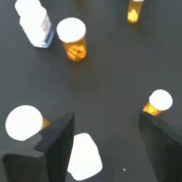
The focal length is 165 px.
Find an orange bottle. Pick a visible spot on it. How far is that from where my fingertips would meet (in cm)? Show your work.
Where the fingertips would meet: at (106, 121), depth ≈ 11.0 cm
Orange bottle: at (24, 121), depth ≈ 20.9 cm
Ahead = object depth - fingertip depth = 20.9 - 11.0 = 9.9 cm
Right of the fingertips ≈ -9.5 cm
Down from the fingertips ≈ 1.8 cm
Straight-line distance = √(ahead² + right² + down²) = √(9.9² + (-9.5)² + 1.8²) = 13.8 cm
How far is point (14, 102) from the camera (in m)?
0.294
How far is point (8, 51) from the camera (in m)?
0.341
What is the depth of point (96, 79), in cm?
30.2
